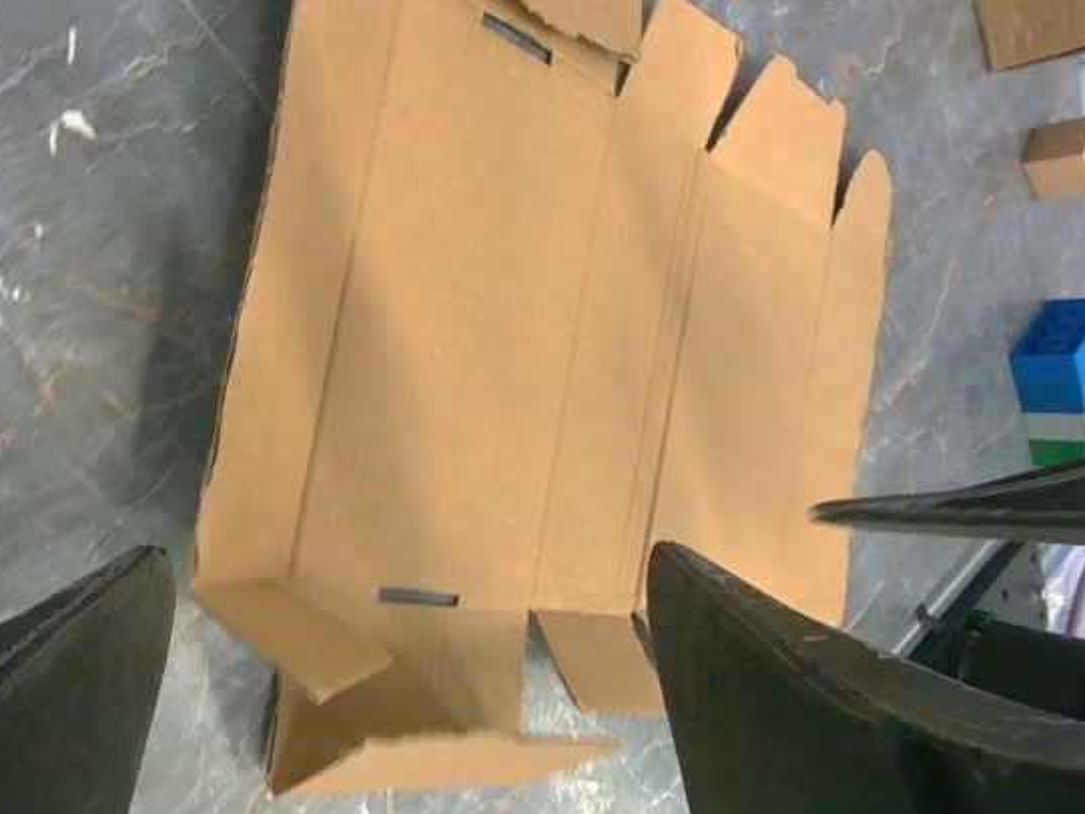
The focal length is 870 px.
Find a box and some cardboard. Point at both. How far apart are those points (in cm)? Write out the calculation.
Box: at (500, 418), depth ~ 27.7 cm
Cardboard: at (1067, 153), depth ~ 46.5 cm
Gap in the image plane ~ 36.0 cm
Depth gap = 46.5 - 27.7 = 18.8 cm
Total distance = sqrt(gap in the image plane**2 + depth gap**2) = sqrt(36.0**2 + 18.8**2) = 40.6 cm
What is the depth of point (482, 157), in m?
0.267
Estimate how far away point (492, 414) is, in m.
0.275
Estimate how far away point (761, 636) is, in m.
0.098
